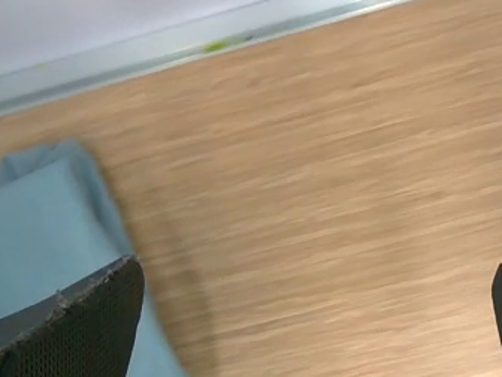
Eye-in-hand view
Tell me how far the end effector's fingertips are from the light-blue garment near column 41, row 226. Report lengths in inches. Answer in JSON.
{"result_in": 11.5}
